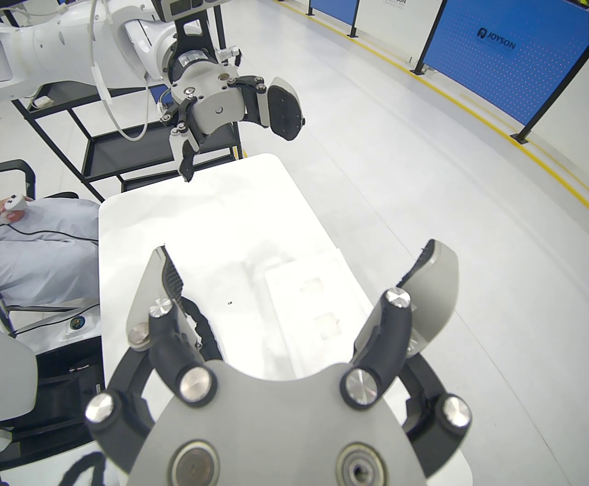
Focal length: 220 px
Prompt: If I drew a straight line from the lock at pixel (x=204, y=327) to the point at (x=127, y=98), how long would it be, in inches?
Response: approx. 110.6 inches

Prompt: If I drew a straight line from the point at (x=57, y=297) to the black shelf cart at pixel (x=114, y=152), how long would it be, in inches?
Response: approx. 29.8 inches

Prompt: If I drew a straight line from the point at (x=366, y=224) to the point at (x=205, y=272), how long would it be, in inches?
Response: approx. 43.3 inches

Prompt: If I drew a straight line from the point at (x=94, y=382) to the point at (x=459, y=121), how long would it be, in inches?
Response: approx. 123.8 inches

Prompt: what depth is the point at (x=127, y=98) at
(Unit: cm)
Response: approx. 222.7 centimeters

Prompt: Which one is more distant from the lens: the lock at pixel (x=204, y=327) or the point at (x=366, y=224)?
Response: the point at (x=366, y=224)

